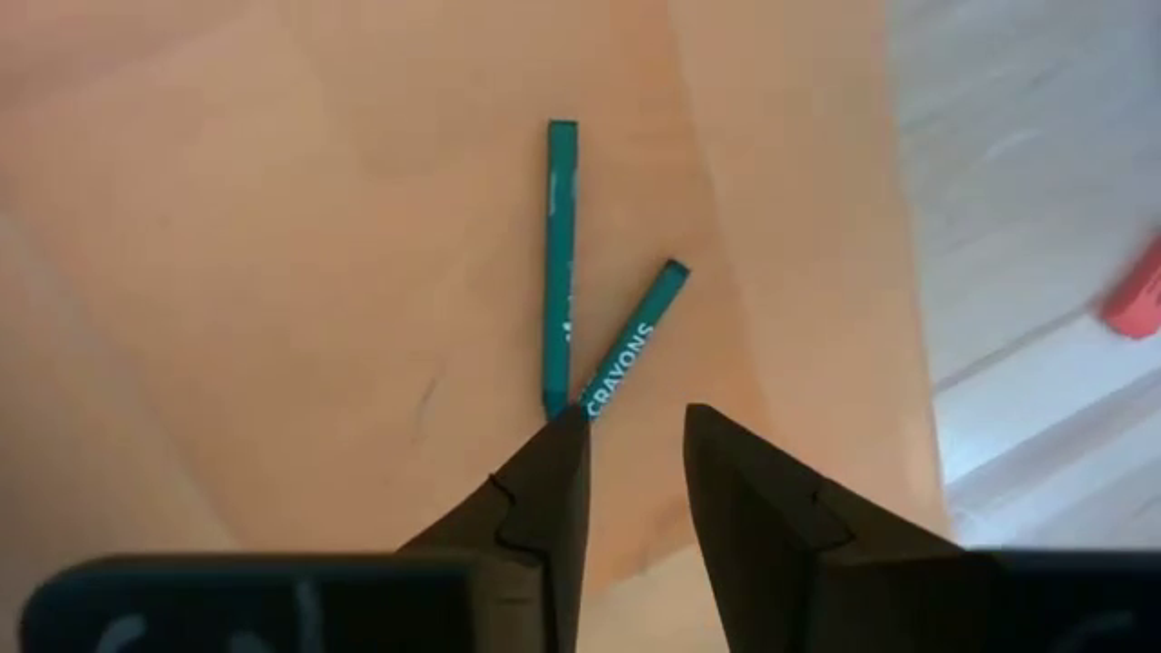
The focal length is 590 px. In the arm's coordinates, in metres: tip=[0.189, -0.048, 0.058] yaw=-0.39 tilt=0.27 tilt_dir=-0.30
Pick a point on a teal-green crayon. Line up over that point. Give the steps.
Teal-green crayon: at (663, 291)
Going straight down, the gripper lands at: (562, 331)
Gap right in the image ≈ 0.031 m
Gap up in the image ≈ 0.009 m
Image right, in the arm's axes = (cos(yaw), sin(yaw)) = (cos(-0.39), sin(-0.39)) = (0.925, -0.380)
Image up, in the arm's axes = (-sin(yaw), cos(yaw)) = (0.380, 0.925)
Move = gap right × image right + gap up × image up = 0.031 × (0.925, -0.380) + 0.009 × (0.380, 0.925) = (0.032, -0.003) m
Target = tip + move = (0.189, -0.048) + (0.032, -0.003) = (0.221, -0.051) m
Distance to move = √(0.032² + (-0.003)²) = 0.032 m
Already lined up (within 0.02 m)? 0.032 ≥ 0.02, so no
